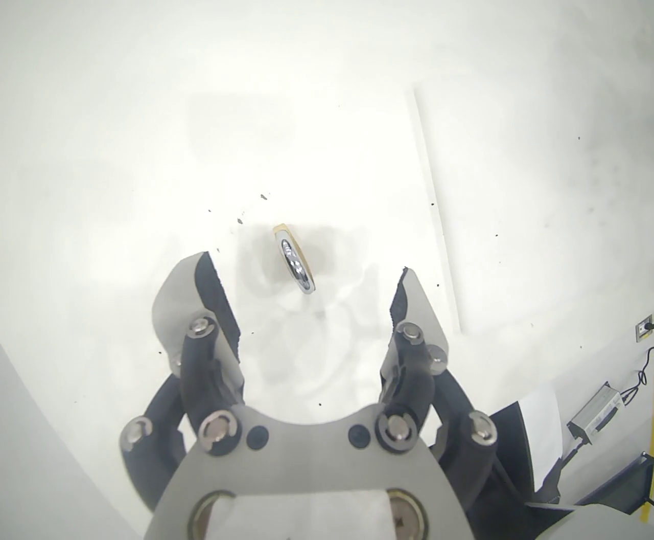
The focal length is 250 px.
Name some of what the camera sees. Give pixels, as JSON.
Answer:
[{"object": "brass padlock", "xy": [292, 255]}]

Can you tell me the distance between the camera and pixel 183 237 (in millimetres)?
167

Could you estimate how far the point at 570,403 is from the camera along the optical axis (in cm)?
99.3

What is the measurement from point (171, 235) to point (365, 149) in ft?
0.489

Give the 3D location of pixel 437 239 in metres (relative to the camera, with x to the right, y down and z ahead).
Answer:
(0.091, -0.023, 0.186)

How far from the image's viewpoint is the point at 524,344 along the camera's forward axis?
211mm

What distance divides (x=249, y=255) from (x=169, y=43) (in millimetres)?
154

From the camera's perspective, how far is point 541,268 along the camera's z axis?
0.197m

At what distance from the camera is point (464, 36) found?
0.171 metres

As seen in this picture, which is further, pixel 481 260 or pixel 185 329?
pixel 481 260

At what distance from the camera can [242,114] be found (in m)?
0.163

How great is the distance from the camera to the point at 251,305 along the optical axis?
177mm

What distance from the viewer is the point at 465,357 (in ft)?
0.668

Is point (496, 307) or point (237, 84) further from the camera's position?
point (496, 307)

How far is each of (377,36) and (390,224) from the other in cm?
13.5

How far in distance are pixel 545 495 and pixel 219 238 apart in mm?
1057

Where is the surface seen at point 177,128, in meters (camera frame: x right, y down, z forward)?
(-0.094, -0.095, 0.159)

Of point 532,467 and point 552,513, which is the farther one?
point 532,467
